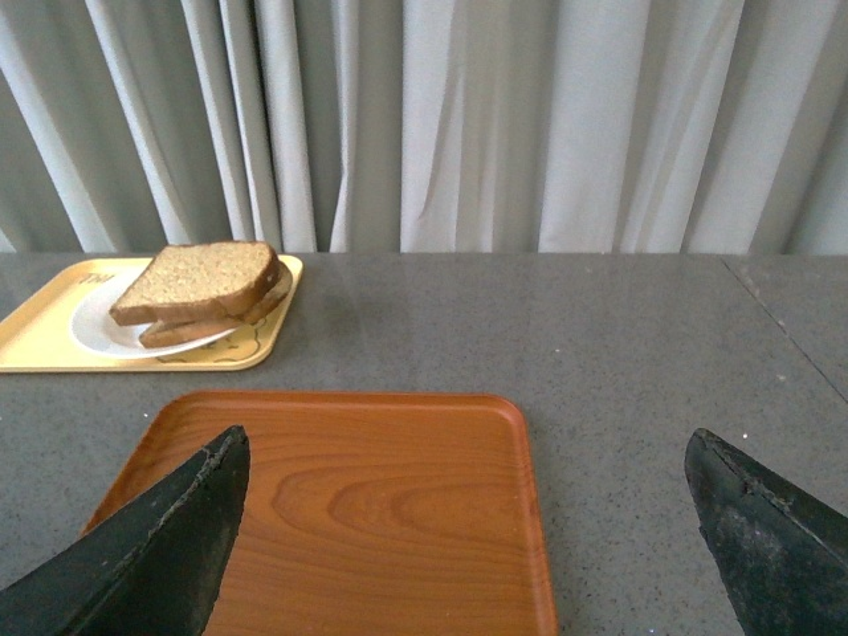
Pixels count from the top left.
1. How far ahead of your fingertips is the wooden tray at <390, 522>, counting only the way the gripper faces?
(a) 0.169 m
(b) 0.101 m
a
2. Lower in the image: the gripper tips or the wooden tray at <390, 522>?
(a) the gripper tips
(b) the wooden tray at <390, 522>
b
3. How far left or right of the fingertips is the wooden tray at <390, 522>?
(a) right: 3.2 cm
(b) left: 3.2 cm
b
